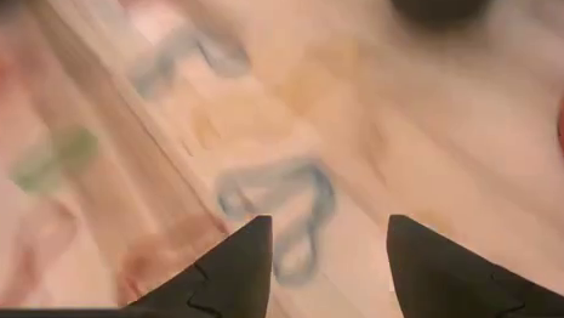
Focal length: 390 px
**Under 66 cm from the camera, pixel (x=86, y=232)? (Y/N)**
Y

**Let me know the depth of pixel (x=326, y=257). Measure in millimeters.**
around 240 mm

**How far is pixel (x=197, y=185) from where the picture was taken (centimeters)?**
around 29.5 cm

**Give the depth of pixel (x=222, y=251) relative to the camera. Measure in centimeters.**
around 8.0 cm

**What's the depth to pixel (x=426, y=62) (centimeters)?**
around 30.3 cm

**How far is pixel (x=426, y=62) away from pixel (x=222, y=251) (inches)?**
around 10.7 in

